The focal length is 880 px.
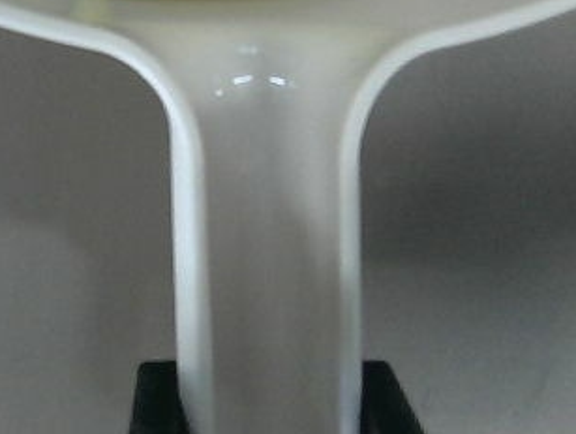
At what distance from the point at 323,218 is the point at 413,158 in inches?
3.17

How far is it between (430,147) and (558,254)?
0.047 m

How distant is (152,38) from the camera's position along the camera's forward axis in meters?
0.145

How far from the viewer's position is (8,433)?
8.74 inches

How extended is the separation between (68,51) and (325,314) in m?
0.093

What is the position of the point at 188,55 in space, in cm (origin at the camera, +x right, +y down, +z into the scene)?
(-1.7, -2.7, 14.7)

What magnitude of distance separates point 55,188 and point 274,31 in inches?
3.21

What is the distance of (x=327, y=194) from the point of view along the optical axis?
0.148m

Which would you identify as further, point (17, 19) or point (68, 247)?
point (68, 247)

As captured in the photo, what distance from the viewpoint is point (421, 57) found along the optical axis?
21.7 centimetres

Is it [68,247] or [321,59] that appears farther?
[68,247]

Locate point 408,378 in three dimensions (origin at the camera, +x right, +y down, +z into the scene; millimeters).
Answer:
(32, 43, 241)

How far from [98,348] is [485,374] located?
0.342ft

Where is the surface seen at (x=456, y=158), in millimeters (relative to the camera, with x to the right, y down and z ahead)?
(42, -15, 226)

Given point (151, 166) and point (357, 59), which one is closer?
point (357, 59)

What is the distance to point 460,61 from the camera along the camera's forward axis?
21.9cm

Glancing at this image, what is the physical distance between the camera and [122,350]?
222mm

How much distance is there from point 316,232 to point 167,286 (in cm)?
7.9

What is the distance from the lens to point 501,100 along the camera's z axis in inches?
8.81

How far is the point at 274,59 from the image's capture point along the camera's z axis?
150 mm

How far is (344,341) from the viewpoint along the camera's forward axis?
147 mm
